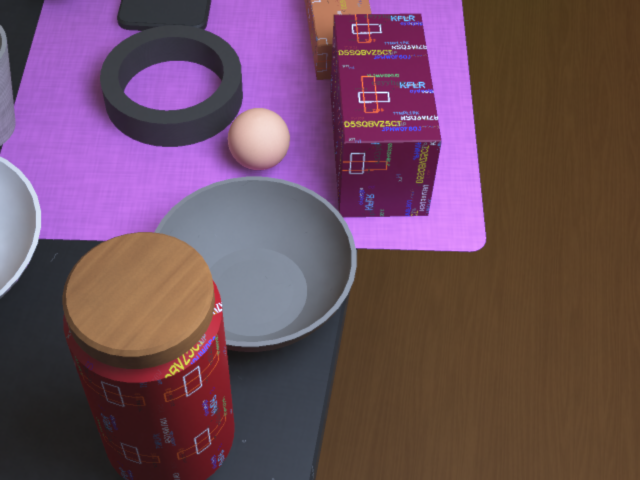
> Check whether the distance from the camera to the bowl @ 268,257 exceeds 0.3 m. True or false?
true
> Would the box @ 383,116 be more than 0.4 m from the camera in this shot? True or false?
true
> Could you check if point 374,111 is closer to the camera than 0.49 m? True or false?
false
> Say the depth of the jar @ 151,356. A rough figure will do.
0.43 m.
> Pick the nearer of point 221,427 and point 586,133.
Looks like point 221,427.
> I'm trying to tell which is farther from the camera, point 269,304 or point 255,25.
point 255,25
